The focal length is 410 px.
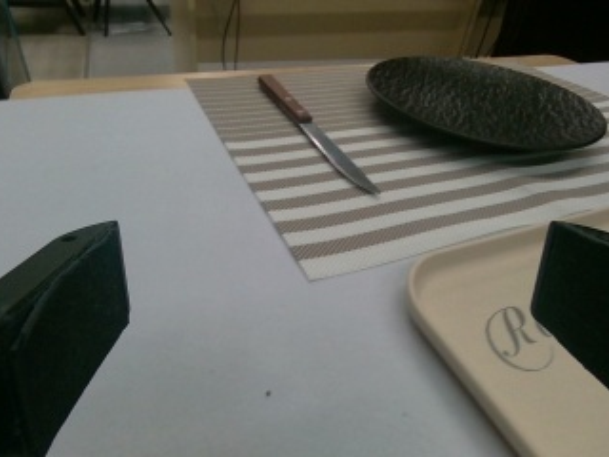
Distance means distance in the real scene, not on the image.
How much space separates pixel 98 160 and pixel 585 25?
4.420ft

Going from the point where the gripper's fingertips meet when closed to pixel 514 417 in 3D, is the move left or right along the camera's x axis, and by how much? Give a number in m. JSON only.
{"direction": "right", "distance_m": 0.072}

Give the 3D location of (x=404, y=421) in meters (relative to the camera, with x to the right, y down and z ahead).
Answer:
(0.038, 0.073, 0.157)

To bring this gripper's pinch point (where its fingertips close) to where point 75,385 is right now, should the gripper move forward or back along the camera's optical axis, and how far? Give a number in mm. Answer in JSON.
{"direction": "back", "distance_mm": 42}

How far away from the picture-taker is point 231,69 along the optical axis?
1498mm

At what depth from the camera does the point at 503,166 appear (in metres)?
0.326

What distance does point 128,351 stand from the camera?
169 millimetres

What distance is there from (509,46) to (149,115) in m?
1.429

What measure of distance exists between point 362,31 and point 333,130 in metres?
1.479

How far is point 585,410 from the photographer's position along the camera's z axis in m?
0.168

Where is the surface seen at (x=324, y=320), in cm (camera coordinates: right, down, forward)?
(0.9, 4.2, 19.1)

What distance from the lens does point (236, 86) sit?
1.334 ft

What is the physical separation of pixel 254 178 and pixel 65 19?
3.531 m

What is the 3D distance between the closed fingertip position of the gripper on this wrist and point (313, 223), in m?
0.134

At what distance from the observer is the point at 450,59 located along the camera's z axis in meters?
0.460

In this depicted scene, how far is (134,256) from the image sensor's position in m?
0.212

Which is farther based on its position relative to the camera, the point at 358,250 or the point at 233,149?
the point at 233,149

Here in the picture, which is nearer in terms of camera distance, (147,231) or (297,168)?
(147,231)

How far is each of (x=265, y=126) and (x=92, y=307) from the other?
0.933 ft

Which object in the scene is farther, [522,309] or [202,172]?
[202,172]

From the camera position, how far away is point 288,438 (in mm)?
148

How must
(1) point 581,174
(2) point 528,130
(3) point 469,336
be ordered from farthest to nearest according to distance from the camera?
1. (2) point 528,130
2. (1) point 581,174
3. (3) point 469,336

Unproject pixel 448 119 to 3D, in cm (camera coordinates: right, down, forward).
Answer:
(12.5, -9.6, 36.7)

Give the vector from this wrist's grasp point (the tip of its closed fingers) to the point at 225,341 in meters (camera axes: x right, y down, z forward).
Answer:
(-0.039, 0.047, 0.065)

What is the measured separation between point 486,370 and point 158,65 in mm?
2560

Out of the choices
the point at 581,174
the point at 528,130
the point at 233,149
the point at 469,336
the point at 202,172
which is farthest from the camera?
the point at 528,130

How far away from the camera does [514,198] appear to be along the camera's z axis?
0.291m
